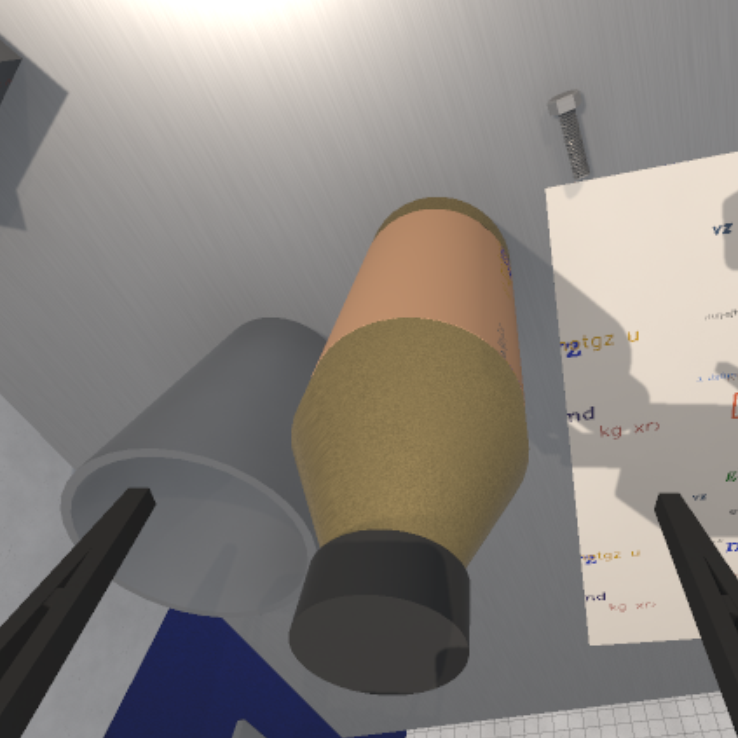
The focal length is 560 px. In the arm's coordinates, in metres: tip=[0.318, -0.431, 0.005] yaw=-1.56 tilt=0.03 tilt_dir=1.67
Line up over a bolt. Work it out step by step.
Bolt: at (571, 129)
Where the gripper would land: (421, 383)
Offset right in the picture ≈ 0.042 m
Offset up in the picture ≈ 0.042 m
Picture right, in the arm's axes = (cos(yaw), sin(yaw)) = (cos(-1.56), sin(-1.56)) = (0.011, -1.000)
Picture up, in the arm's axes = (-sin(yaw), cos(yaw)) = (1.000, 0.011)
Move = offset right × picture right + offset up × picture up = 0.042 × (0.011, -1.000) + 0.042 × (1.000, 0.011) = (0.042, -0.042) m
Goal = tip + move = (0.318, -0.431) + (0.042, -0.042) = (0.360, -0.473) m
Length of the move = √(0.042² + (-0.042)²) = 0.059 m
Lined up to begin with (within 0.02 m)? 0.059 ≥ 0.02, so no
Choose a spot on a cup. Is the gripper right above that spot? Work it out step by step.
Cup: at (203, 508)
Where the gripper would land: (421, 383)
Offset right in the picture ≈ -0.092 m
Offset up in the picture ≈ -0.084 m
Picture right, in the arm's axes = (cos(yaw), sin(yaw)) = (cos(-1.56), sin(-1.56)) = (0.011, -1.000)
Picture up, in the arm's axes = (-sin(yaw), cos(yaw)) = (1.000, 0.011)
Move = offset right × picture right + offset up × picture up = -0.092 × (0.011, -1.000) + (-0.084) × (1.000, 0.011) = (-0.085, 0.091) m
Goal = tip + move = (0.318, -0.431) + (-0.085, 0.091) = (0.233, -0.340) m
Length of the move = √((-0.085)² + 0.091²) = 0.125 m
Lined up (within 0.02 m)? 0.125 ≥ 0.02, so no
